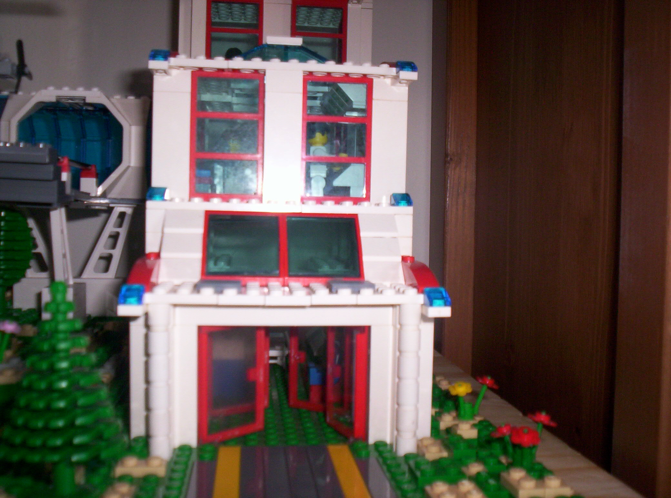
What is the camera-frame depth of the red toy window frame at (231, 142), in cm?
31.7
